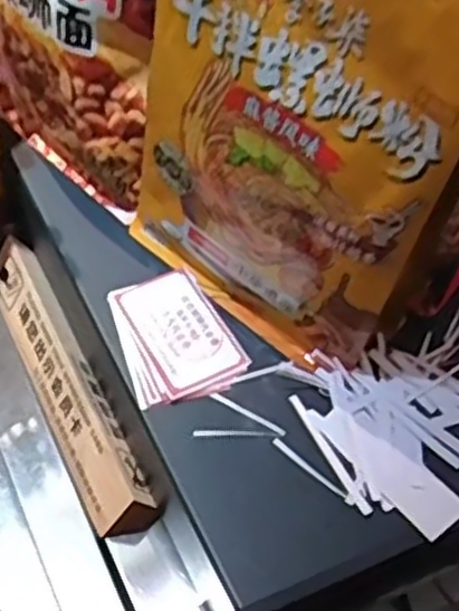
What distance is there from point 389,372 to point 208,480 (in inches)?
5.61

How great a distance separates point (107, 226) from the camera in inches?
23.96

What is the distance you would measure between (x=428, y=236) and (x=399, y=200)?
10.4 cm

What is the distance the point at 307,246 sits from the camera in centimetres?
48.8

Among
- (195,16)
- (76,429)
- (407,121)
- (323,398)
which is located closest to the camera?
(407,121)

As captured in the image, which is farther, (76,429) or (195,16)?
(76,429)

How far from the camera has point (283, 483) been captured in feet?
1.629

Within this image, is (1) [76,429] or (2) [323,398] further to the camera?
(1) [76,429]

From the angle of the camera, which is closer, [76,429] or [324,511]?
[324,511]

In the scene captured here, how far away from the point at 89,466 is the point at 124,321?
0.370 feet

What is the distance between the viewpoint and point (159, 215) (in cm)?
57.9

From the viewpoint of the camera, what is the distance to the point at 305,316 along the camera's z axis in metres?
0.523

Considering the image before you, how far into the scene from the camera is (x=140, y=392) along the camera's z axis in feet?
1.720

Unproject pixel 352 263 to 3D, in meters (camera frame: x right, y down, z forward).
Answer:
(0.069, -0.023, 0.473)

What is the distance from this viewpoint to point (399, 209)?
1.435 ft

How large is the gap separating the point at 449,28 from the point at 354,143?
7.3 cm

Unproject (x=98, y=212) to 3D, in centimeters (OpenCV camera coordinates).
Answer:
(-9.9, -6.8, 61.6)

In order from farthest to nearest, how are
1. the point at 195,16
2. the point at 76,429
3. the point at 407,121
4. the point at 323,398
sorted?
the point at 76,429
the point at 323,398
the point at 195,16
the point at 407,121

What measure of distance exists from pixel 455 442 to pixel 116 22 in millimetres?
332

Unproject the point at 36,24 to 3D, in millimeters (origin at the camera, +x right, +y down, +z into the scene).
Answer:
(-126, -180, 544)

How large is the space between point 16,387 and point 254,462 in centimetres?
21.0

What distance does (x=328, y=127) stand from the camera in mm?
443

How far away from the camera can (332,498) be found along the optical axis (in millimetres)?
493
